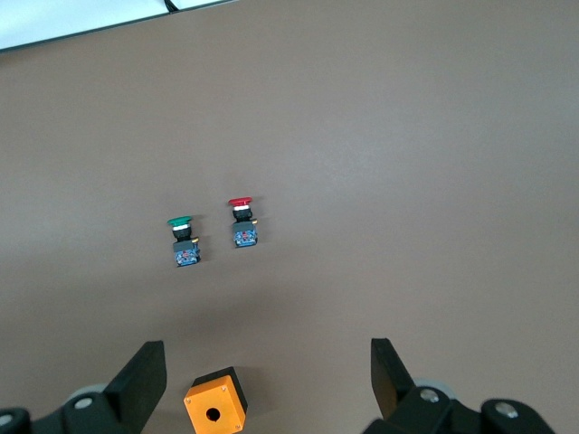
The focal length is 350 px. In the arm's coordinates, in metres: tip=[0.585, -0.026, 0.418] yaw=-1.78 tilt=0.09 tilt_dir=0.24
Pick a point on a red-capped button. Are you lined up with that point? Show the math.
Red-capped button: at (242, 221)
Spot straight below the gripper: (293, 245)
Error right in the image ≈ -0.079 m
Error up in the image ≈ 0.041 m
Image right, in the arm's axes = (cos(yaw), sin(yaw)) = (cos(-1.78), sin(-1.78)) = (-0.208, -0.978)
Image up, in the arm's axes = (-sin(yaw), cos(yaw)) = (0.978, -0.208)
Move = error right × image right + error up × image up = -0.079 × (-0.208, -0.978) + 0.041 × (0.978, -0.208) = (0.057, 0.069) m
Target = tip + move = (0.585, -0.026) + (0.057, 0.069) = (0.642, 0.043) m
Length of the move = √(0.057² + 0.069²) = 0.089 m
Lined up (within 0.02 m)? 0.089 ≥ 0.02, so no
